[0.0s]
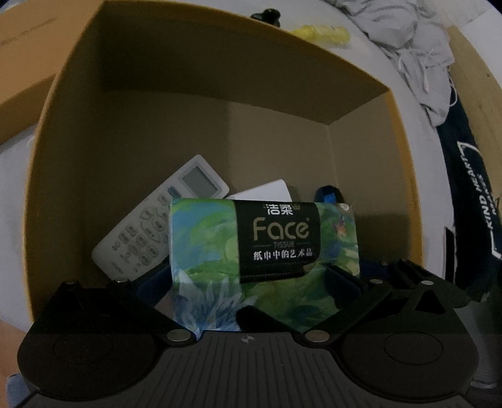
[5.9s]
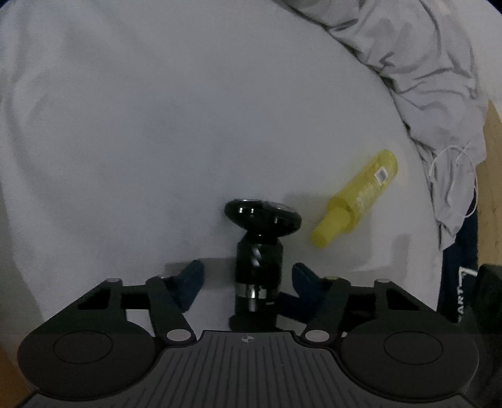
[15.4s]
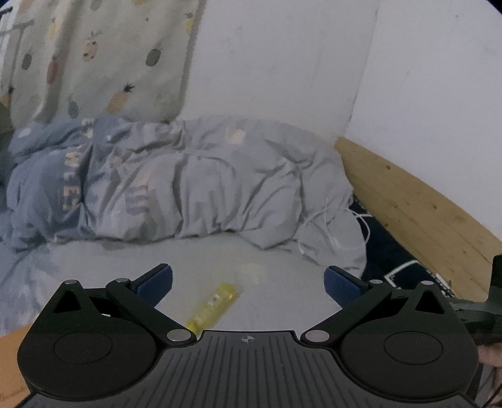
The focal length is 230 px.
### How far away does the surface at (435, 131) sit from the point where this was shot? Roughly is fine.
approx. 0.80 m

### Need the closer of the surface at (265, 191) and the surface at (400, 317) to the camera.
the surface at (400, 317)

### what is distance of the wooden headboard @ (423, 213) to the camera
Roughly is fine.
approx. 0.83 m

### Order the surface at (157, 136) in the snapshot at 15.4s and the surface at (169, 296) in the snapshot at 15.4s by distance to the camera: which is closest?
the surface at (169, 296) in the snapshot at 15.4s

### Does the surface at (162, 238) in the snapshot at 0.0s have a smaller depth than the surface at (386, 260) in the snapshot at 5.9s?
yes

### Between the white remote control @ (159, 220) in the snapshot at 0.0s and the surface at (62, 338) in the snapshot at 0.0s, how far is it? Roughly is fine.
approx. 0.13 m

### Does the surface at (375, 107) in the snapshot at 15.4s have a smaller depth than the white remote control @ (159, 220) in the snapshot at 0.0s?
no

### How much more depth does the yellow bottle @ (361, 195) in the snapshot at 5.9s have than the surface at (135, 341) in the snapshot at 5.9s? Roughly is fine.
approx. 0.17 m

